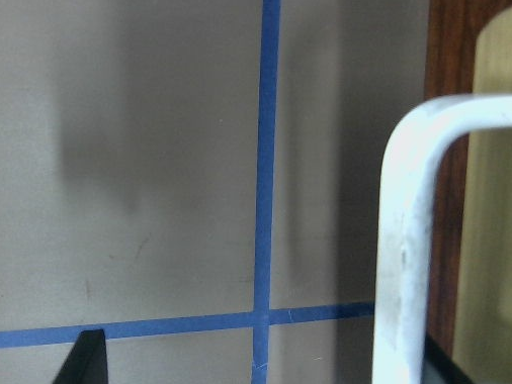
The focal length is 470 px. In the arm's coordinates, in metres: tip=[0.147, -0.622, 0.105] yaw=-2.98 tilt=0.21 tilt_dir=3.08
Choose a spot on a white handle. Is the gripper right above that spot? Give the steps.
White handle: at (409, 228)
Where the gripper would land: (193, 241)
Error right in the image ≈ 0.042 m
Error up in the image ≈ 0.043 m
Image right, in the arm's axes = (cos(yaw), sin(yaw)) = (cos(-2.98), sin(-2.98)) = (-0.987, -0.161)
Image up, in the arm's axes = (-sin(yaw), cos(yaw)) = (0.161, -0.987)
Move = error right × image right + error up × image up = 0.042 × (-0.987, -0.161) + 0.043 × (0.161, -0.987) = (-0.035, -0.049) m
Target = tip + move = (0.147, -0.622) + (-0.035, -0.049) = (0.112, -0.671) m
Distance to move = √((-0.035)² + (-0.049)²) = 0.060 m
Lined up (within 0.02 m)? 0.060 ≥ 0.02, so no
